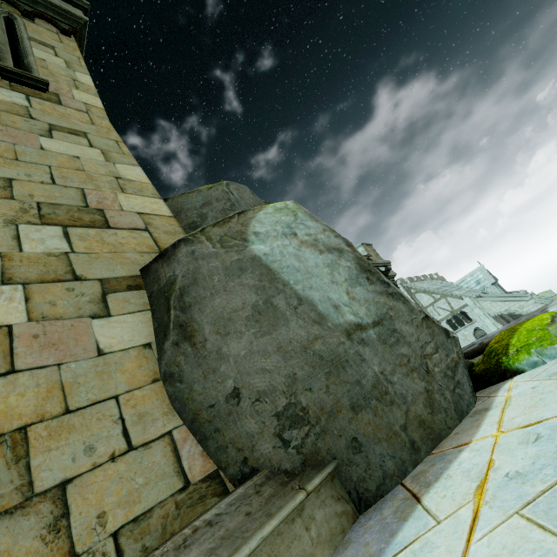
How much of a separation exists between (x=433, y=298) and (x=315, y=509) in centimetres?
4209

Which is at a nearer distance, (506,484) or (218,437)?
(506,484)

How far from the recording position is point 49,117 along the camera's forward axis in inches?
137

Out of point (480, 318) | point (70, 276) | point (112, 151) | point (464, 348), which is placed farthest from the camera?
point (480, 318)

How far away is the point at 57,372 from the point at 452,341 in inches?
120

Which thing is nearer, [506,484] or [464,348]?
[506,484]

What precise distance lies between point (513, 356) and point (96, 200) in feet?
14.2

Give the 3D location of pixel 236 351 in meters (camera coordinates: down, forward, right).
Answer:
(0.53, 2.05, -0.31)

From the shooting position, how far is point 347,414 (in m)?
1.95

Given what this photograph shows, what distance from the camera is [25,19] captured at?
4758 millimetres

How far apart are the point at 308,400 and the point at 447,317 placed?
41711 millimetres

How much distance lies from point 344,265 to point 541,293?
57572 mm

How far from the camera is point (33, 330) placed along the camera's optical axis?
175 cm

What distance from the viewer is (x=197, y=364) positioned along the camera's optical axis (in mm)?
1986

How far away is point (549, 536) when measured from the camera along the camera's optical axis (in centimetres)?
89

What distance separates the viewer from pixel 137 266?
2.54 metres

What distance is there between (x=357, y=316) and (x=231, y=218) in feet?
5.05

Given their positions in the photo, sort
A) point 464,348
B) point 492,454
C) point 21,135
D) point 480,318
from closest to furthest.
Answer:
point 492,454
point 21,135
point 464,348
point 480,318

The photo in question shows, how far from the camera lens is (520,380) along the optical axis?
7.55 ft

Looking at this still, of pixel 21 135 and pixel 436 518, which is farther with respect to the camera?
pixel 21 135

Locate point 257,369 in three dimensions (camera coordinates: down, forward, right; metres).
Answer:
(0.66, 2.01, -0.15)

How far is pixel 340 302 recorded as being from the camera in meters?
2.32

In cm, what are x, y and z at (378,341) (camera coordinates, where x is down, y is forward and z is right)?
(51, 226, 81)
